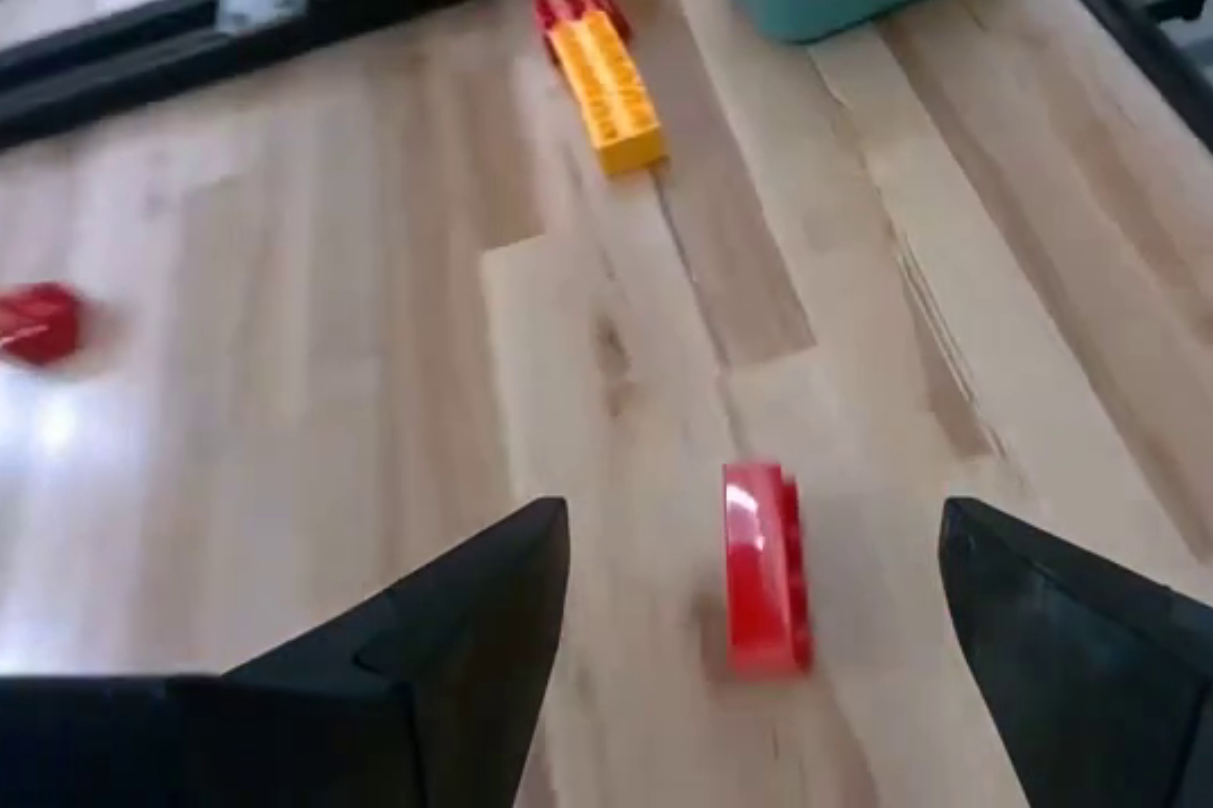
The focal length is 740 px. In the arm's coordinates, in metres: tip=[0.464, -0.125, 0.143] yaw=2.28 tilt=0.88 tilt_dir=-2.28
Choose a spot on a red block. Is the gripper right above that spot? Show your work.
Red block: pixel (768, 605)
Spot straight below the gripper: (813, 691)
Gap right in the image ≈ -0.010 m
Gap up in the image ≈ 0.021 m
Image right, in the arm's axes = (cos(yaw), sin(yaw)) = (cos(2.28), sin(2.28)) = (-0.651, 0.759)
Image up, in the arm's axes = (-sin(yaw), cos(yaw)) = (-0.759, -0.651)
Move = gap right × image right + gap up × image up = -0.010 × (-0.651, 0.759) + 0.021 × (-0.759, -0.651) = (-0.009, -0.021) m
Goal = tip + move = (0.464, -0.125) + (-0.009, -0.021) = (0.455, -0.146) m
Distance to move = √((-0.009)² + (-0.021)²) = 0.023 m
Lined up (within 0.02 m)? 0.023 ≥ 0.02, so no
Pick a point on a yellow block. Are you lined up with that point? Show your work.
Yellow block: pixel (616, 109)
Spot straight below the gripper: (813, 691)
Gap right in the image ≈ -0.068 m
Gap up in the image ≈ 0.255 m
Image right, in the arm's axes = (cos(yaw), sin(yaw)) = (cos(2.28), sin(2.28)) = (-0.651, 0.759)
Image up, in the arm's axes = (-sin(yaw), cos(yaw)) = (-0.759, -0.651)
Move = gap right × image right + gap up × image up = -0.068 × (-0.651, 0.759) + 0.255 × (-0.759, -0.651) = (-0.149, -0.218) m
Goal = tip + move = (0.464, -0.125) + (-0.149, -0.218) = (0.315, -0.343) m
Distance to move = √((-0.149)² + (-0.218)²) = 0.264 m
Lined up (within 0.02 m)? 0.264 ≥ 0.02, so no
